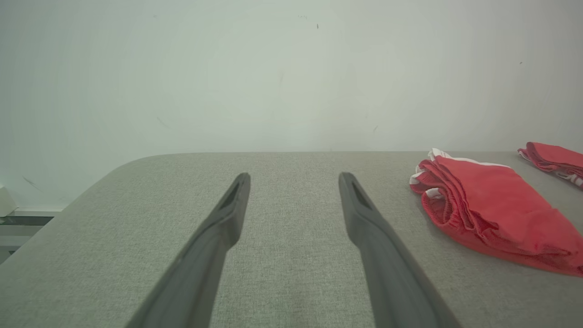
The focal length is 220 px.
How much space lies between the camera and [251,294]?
0.194 meters

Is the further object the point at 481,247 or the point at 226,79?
the point at 226,79

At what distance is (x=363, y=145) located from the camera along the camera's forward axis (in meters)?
0.642

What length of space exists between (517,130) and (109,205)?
1.040 meters

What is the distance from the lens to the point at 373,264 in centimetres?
7.2

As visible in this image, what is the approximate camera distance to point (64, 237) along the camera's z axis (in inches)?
10.04

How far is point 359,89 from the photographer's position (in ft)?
1.868

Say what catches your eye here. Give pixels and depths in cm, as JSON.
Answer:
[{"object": "garment", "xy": [492, 207], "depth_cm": 23.4}]

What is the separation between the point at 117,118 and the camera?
565 millimetres

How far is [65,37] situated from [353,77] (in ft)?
2.281

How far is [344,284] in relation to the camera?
0.203 metres

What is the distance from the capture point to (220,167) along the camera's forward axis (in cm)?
38.9

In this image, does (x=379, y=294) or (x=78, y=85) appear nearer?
(x=379, y=294)

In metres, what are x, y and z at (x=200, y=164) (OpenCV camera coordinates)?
(-0.169, -0.017, 0.405)

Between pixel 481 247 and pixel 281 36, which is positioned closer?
pixel 481 247

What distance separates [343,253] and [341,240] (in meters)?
0.017

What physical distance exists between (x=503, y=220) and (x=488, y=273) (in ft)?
0.186

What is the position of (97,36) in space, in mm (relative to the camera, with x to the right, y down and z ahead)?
(-450, -319, 481)
